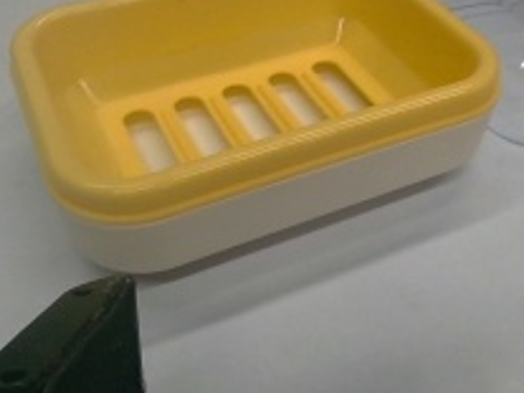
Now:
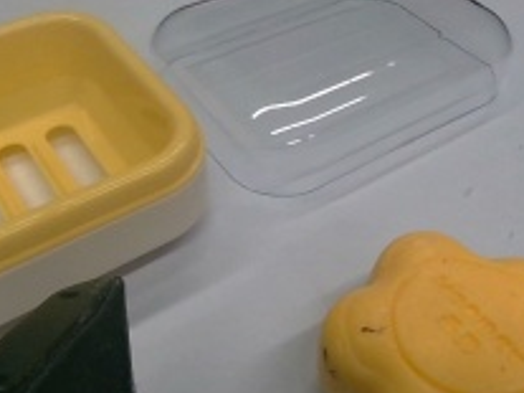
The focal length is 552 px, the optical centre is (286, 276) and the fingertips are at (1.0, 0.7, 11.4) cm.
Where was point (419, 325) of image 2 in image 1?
out of view
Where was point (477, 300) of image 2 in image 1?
out of view
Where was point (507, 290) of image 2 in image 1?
out of view
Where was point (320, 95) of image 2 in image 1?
out of view
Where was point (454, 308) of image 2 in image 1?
out of view
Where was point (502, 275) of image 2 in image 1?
out of view
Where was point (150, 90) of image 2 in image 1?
[441, 23]
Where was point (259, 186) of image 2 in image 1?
[519, 136]
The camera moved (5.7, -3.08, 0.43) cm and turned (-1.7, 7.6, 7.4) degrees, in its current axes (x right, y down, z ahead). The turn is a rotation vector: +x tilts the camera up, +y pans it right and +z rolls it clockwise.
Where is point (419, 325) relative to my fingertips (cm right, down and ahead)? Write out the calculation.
Match in image 1: out of view, so can't triangulate
Depth ~ 12.3 cm
Right of the camera = (x - centre x) * depth / focal length = (419 - 286) * 12.3 / 552 = 3.0 cm
Down from the camera = (y - centre y) * depth / focal length = (325 - 276) * 12.3 / 552 = 1.1 cm
Offset = (right, down, depth) - fingertips = (3.0, 1.1, 12.3) - (1.0, 0.7, 11.4) = (2.0, 0.4, 0.9) cm
Between the fingers? maybe
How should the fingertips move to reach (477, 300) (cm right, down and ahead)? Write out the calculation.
Match in image 1: out of view, so can't triangulate
Depth ~ 12.7 cm
Right of the camera = (x - centre x) * depth / focal length = (477 - 286) * 12.7 / 552 = 4.4 cm
Down from the camera = (y - centre y) * depth / focal length = (300 - 276) * 12.7 / 552 = 0.6 cm
Offset = (right, down, depth) - fingertips = (4.4, 0.6, 12.7) - (1.0, 0.7, 11.4) = (3.4, -0.1, 1.3) cm
Between the fingers? maybe
